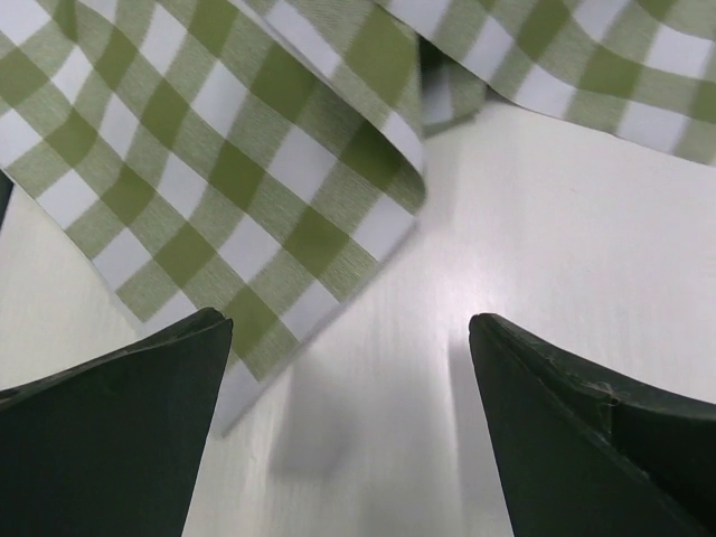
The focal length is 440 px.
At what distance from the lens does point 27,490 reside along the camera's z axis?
0.200 ft

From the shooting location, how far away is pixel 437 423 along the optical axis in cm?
17.1

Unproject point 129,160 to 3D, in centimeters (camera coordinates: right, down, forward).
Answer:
(-11.3, -5.4, 21.8)

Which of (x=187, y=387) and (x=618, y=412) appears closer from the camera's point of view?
(x=618, y=412)

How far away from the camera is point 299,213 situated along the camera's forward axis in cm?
19.2

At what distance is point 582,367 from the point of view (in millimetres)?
93

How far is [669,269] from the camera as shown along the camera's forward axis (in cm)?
17.6

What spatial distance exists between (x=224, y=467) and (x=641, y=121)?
0.759 feet

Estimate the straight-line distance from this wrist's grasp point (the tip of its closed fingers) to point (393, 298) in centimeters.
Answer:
4.5

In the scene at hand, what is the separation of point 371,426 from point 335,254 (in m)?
0.072

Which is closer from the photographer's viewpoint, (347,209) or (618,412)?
(618,412)

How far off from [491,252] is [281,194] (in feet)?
0.309

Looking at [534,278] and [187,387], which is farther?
[534,278]

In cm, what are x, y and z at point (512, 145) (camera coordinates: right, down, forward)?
(7.2, -5.6, 20.1)

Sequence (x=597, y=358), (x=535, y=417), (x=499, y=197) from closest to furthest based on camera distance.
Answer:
(x=535, y=417) < (x=597, y=358) < (x=499, y=197)

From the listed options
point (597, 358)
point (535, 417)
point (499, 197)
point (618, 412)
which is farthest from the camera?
point (499, 197)

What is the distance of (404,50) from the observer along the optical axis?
151mm

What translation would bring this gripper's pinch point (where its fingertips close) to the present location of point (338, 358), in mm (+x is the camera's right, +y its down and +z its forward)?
(-5, 19, 35)

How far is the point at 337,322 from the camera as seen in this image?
19.0 centimetres

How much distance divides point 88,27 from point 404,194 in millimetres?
178

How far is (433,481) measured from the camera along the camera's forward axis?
0.543ft

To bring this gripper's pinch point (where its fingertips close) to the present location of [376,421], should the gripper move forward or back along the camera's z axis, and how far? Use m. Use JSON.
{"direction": "forward", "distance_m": 0.025}

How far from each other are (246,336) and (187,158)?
87 millimetres

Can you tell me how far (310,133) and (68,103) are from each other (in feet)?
0.469

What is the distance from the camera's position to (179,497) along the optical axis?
0.364 ft

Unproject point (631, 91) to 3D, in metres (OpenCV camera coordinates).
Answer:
(0.123, -0.080, 0.195)

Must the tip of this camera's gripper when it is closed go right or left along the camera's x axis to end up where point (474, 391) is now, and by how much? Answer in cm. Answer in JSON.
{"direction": "right", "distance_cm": 4.9}
